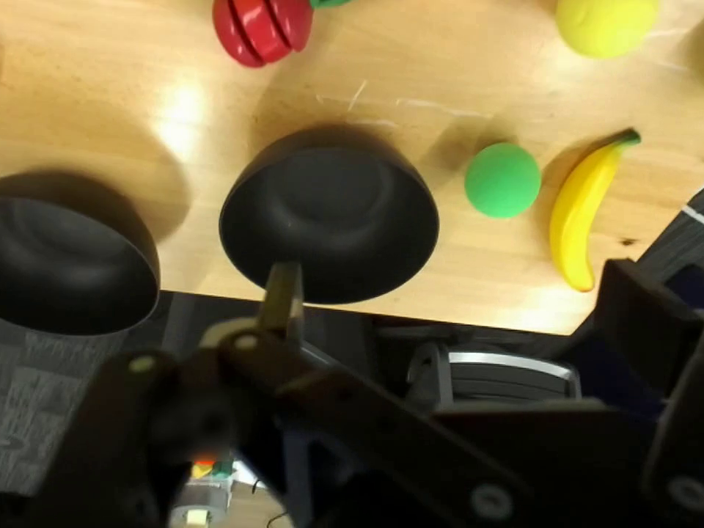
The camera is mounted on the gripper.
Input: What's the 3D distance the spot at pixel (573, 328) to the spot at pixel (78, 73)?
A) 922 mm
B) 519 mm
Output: B
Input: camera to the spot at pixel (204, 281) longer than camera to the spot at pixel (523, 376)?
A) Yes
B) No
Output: B
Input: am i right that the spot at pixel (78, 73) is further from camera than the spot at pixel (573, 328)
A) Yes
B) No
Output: B
